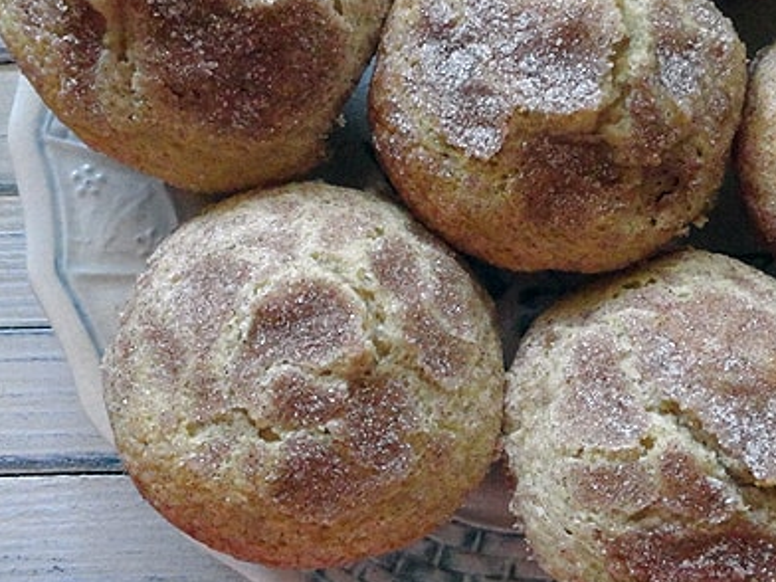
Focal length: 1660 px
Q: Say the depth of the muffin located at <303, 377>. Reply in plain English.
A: That's 0.298 m.
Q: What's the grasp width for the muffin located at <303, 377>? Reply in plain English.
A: Approximately 0.073 m.
